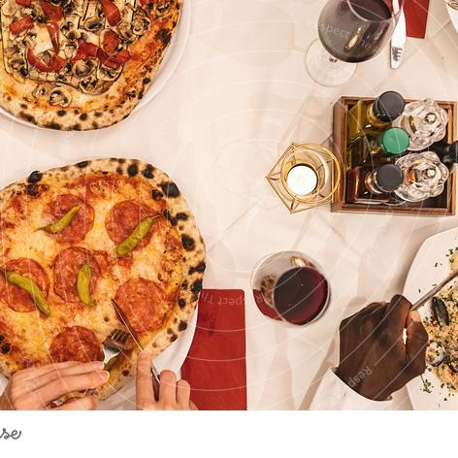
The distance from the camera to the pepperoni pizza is 72.6 cm.
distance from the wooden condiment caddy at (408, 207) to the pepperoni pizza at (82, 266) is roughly 40.3 cm
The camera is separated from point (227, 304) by 74.8 cm.
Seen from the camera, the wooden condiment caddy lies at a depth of 71.1 cm.
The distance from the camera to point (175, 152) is 75.4 cm.
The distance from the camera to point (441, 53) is 77.0 cm.
